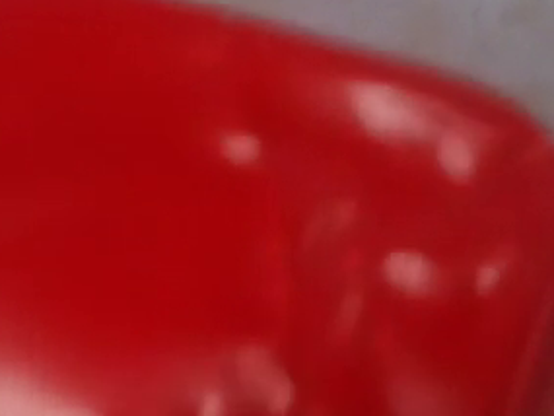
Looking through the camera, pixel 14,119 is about 0.13 m away.
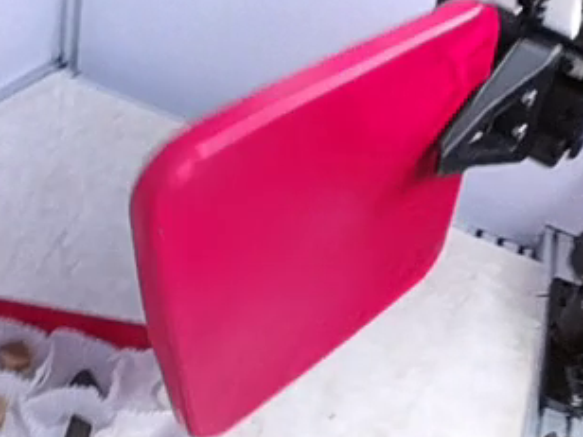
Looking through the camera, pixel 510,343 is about 0.66 m away.
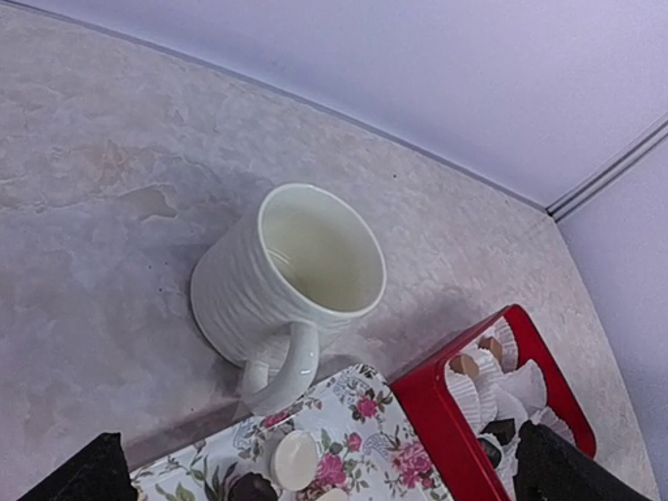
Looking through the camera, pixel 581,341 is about 0.64 m away.
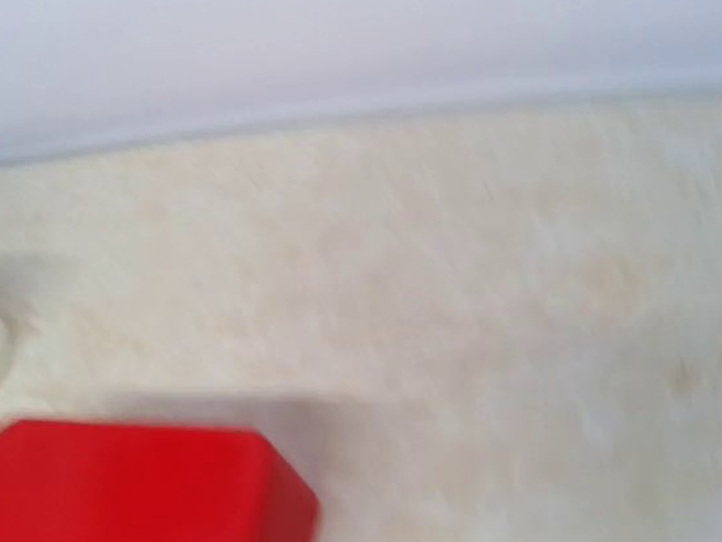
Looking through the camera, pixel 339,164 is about 0.52 m away.
